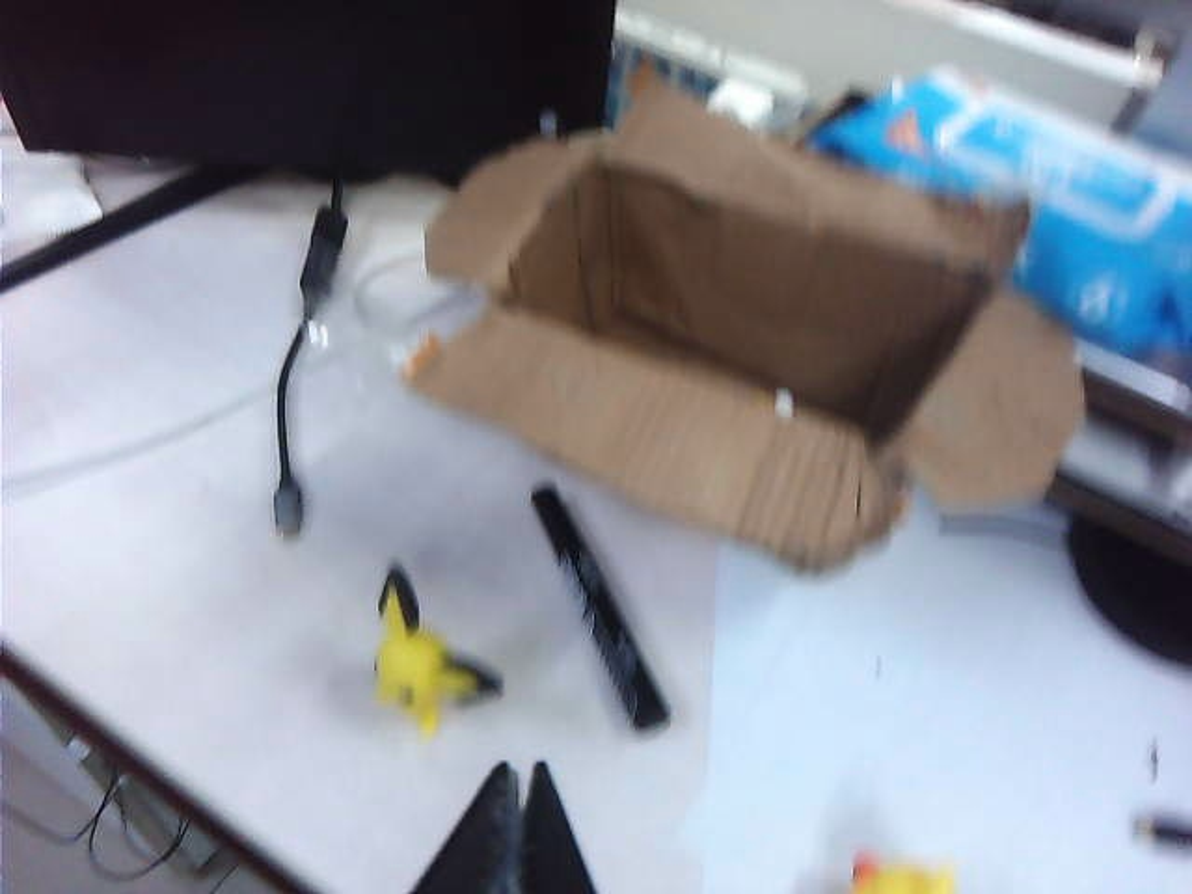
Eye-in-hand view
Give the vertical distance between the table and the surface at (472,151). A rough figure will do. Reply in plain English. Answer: It's 3 in up.
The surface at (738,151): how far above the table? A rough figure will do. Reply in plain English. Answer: It's 6 in up.
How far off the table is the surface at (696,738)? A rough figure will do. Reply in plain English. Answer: Its height is 0 in.
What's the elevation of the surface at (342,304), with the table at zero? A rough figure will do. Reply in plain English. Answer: It's 0 in up.
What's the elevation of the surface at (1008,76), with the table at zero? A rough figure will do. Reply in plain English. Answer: It's 6 in up.
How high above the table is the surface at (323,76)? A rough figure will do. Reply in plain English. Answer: Its height is 5 in.
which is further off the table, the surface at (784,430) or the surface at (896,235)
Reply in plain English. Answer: The surface at (896,235) is higher.
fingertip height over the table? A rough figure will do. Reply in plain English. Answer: The tips are 10 in up.
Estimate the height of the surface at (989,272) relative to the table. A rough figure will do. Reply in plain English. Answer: Its height is 6 in.
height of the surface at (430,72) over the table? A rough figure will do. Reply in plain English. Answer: It's 5 in up.
